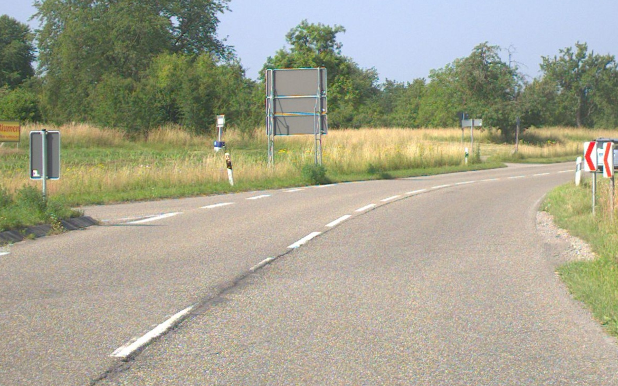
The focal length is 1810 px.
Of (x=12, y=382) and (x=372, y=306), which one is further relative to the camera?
(x=372, y=306)

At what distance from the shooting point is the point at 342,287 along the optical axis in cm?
1876

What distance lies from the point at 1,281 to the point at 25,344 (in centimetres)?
576

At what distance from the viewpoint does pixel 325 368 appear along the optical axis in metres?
12.0

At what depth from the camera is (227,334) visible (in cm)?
1412

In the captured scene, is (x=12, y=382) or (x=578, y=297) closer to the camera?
(x=12, y=382)

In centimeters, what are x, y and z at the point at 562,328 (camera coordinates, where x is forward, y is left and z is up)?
(1489, -209, -111)

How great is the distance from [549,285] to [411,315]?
399 cm

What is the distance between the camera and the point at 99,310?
52.2 feet

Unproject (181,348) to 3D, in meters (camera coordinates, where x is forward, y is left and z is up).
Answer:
(13.18, 0.92, -1.12)

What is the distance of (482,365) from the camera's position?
40.7 ft

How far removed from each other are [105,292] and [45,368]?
5.83 metres

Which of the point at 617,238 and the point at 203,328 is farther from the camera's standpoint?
the point at 617,238

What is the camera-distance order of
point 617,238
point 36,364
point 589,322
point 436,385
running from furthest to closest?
point 617,238 > point 589,322 > point 36,364 > point 436,385

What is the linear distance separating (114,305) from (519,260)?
8.31m

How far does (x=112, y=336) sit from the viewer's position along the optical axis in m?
14.0

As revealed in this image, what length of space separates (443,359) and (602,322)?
307cm

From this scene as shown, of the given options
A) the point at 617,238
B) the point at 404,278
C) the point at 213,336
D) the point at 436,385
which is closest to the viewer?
the point at 436,385

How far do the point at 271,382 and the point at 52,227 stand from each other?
1555 cm

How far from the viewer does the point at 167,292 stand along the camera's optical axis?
59.1ft

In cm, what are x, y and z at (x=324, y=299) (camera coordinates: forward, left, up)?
(1741, -15, -102)

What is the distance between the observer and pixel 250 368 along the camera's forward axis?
12.2 metres

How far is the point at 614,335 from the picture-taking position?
14.2 m
